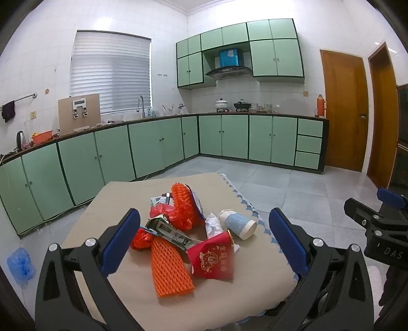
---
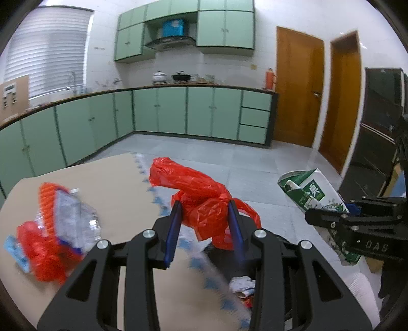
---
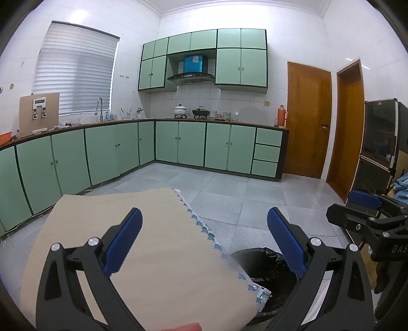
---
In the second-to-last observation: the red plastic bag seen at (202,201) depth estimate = 0.11 metres
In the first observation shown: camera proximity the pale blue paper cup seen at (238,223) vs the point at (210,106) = the pale blue paper cup seen at (238,223)
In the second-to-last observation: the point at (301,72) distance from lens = 1.83 metres
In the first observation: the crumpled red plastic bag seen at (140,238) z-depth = 0.27 metres
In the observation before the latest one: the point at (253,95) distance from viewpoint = 1.75 metres
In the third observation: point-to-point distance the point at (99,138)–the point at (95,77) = 1.09 metres
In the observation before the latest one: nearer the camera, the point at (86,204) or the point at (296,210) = the point at (86,204)
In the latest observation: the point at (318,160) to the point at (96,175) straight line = 3.46 metres
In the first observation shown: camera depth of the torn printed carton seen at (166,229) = 0.30 metres
